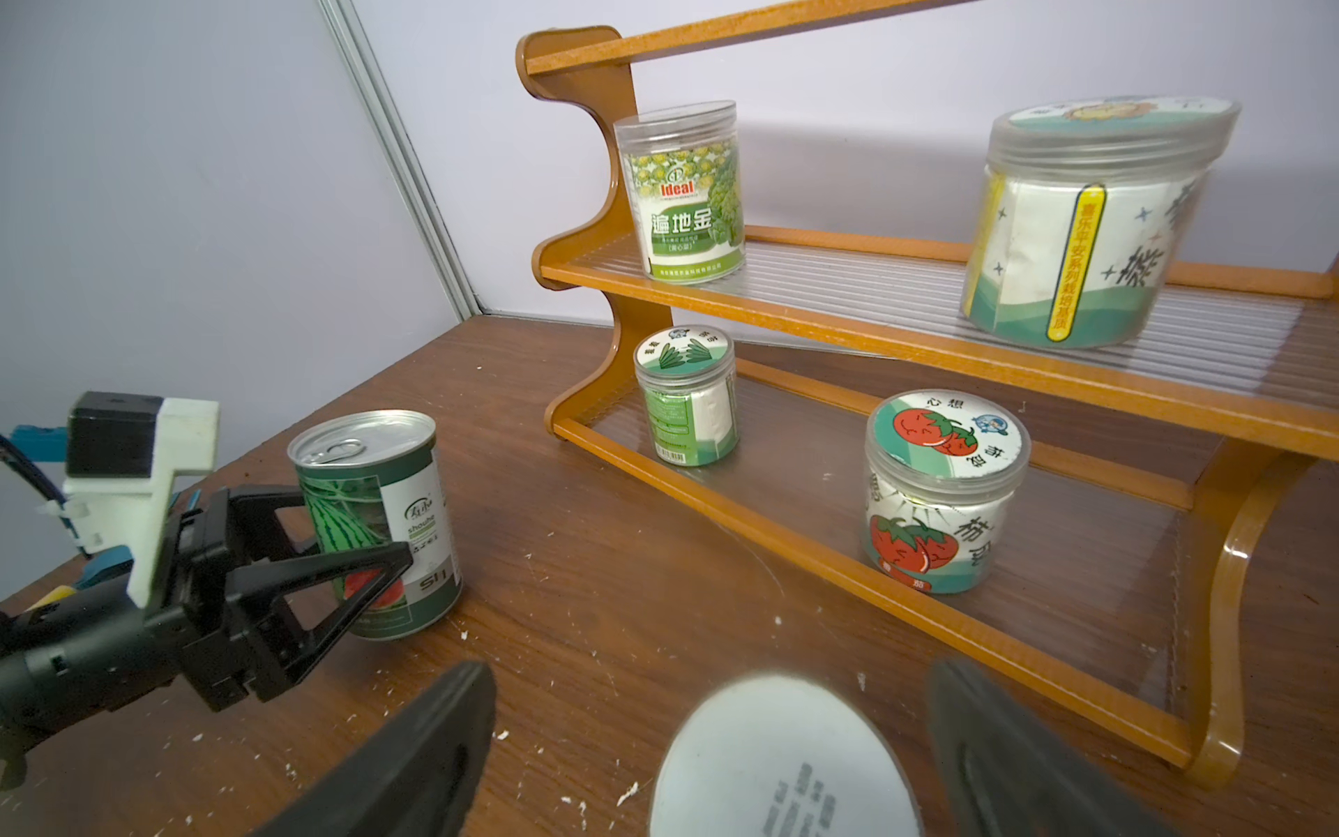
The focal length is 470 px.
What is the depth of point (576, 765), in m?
0.262
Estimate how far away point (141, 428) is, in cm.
21.9
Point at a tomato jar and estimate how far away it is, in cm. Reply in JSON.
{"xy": [946, 443], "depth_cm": 25.9}
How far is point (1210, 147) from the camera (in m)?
0.179
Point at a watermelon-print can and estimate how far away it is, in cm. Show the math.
Location: (365, 460)
Edge pixels: (353, 415), (426, 626)
Size in pixels = √((426 − 353)² + (626 − 415)²) = 223 px
Real size ≈ 14.1 cm
Depth = focal length × real size ÷ size in pixels = 470 × 14.1 ÷ 223 = 29.7 cm
